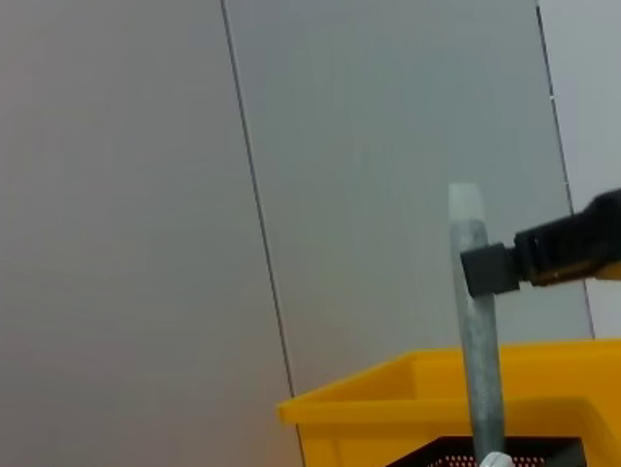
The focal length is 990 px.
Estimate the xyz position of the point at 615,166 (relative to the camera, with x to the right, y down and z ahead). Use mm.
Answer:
(275, -60, 889)

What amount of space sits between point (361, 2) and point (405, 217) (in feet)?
0.520

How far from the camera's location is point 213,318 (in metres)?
0.571

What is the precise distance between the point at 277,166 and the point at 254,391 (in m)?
0.142

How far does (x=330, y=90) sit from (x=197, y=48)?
120 mm

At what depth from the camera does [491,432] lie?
406 mm

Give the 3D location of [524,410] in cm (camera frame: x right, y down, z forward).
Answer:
(9.8, 8.1, 45.0)

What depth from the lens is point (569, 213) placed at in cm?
91.5

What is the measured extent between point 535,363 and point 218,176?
219 millimetres

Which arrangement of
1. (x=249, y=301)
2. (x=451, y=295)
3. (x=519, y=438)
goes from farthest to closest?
(x=451, y=295)
(x=249, y=301)
(x=519, y=438)

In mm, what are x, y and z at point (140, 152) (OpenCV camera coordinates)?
(-93, -45, 547)

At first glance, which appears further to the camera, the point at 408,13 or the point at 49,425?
the point at 408,13

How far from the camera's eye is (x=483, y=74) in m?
0.829

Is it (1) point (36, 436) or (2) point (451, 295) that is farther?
(2) point (451, 295)

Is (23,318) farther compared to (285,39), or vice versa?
(285,39)

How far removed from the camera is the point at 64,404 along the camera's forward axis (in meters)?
0.492

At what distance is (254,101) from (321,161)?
0.068m

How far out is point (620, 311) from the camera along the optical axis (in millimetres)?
903

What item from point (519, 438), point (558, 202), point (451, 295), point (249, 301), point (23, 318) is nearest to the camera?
point (519, 438)

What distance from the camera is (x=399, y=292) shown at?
70.6cm

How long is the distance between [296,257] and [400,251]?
0.111 m

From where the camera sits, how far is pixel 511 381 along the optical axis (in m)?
0.597

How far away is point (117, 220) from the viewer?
0.529 meters
